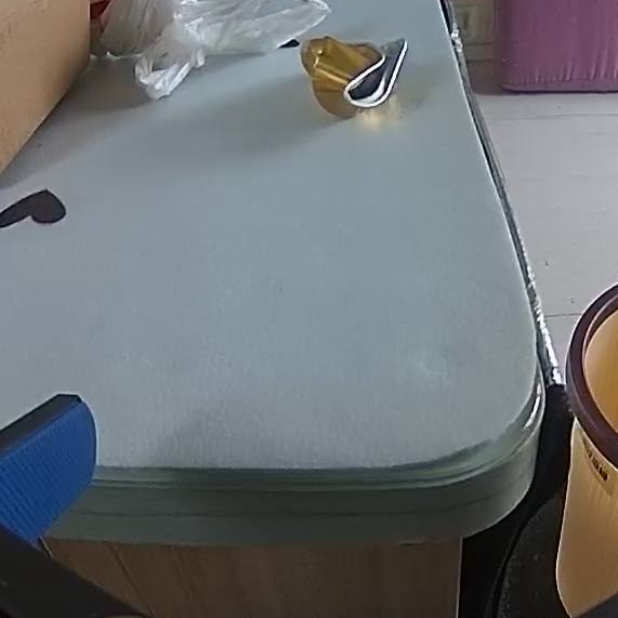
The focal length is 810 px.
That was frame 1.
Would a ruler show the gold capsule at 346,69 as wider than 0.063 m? no
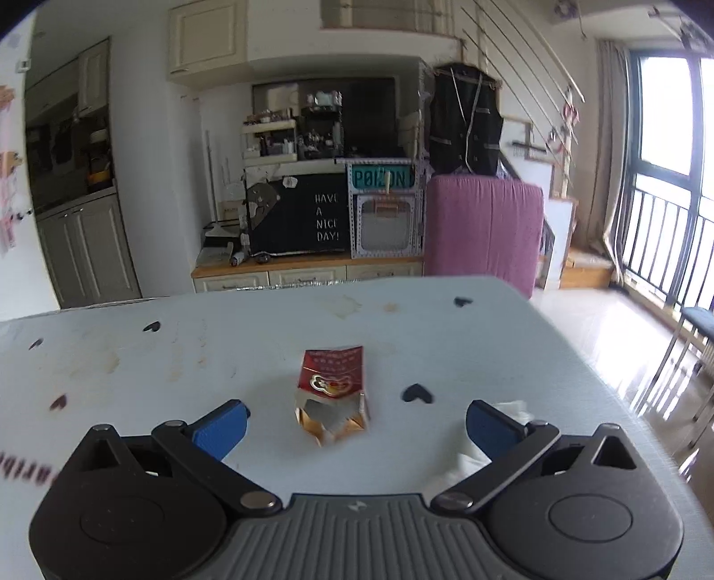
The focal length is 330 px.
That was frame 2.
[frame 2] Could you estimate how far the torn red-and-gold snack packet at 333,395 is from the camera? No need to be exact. 0.24 m
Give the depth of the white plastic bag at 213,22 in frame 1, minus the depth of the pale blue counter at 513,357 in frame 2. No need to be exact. 0.05 m
